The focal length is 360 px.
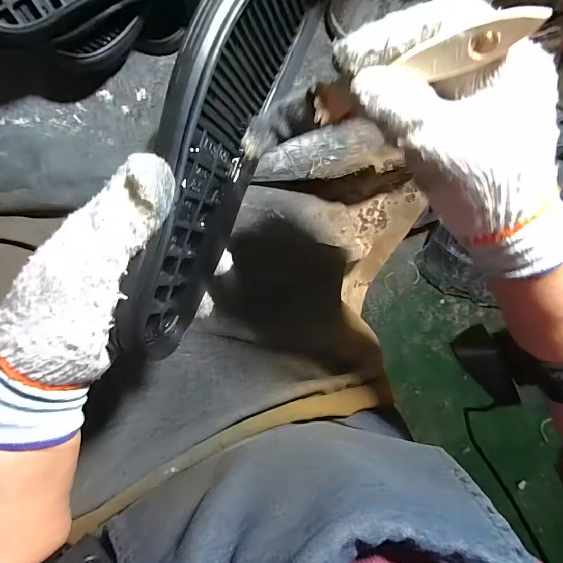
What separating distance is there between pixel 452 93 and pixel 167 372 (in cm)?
37.1

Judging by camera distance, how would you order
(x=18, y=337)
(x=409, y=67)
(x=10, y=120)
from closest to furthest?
(x=18, y=337) < (x=409, y=67) < (x=10, y=120)

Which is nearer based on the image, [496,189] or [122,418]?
[496,189]

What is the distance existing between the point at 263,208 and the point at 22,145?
0.884ft

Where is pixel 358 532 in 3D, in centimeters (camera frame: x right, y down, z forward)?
(3.4, 11.6, 17.3)

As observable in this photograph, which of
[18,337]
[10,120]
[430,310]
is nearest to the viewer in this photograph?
[18,337]

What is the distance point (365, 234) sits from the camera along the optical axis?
571 mm

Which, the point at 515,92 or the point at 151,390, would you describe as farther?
the point at 151,390

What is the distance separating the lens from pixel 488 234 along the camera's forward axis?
0.728 feet

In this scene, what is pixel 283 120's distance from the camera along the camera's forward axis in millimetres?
242

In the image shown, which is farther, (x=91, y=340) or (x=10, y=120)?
(x=10, y=120)

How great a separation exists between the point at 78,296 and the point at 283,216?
32.1 centimetres

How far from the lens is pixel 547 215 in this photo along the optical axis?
0.225 m

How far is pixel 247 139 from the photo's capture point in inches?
9.66

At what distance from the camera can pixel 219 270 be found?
257mm

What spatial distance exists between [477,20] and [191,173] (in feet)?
0.515

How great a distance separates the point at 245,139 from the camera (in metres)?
0.245

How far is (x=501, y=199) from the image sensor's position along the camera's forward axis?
8.07 inches

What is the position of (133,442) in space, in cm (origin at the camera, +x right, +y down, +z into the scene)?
(-15.8, 17.1, 36.7)

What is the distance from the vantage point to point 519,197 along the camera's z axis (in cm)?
20.6

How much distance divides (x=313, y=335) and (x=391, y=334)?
633 millimetres

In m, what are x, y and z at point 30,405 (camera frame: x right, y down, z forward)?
(-0.132, 0.065, 0.175)

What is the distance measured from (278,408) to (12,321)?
0.914 ft
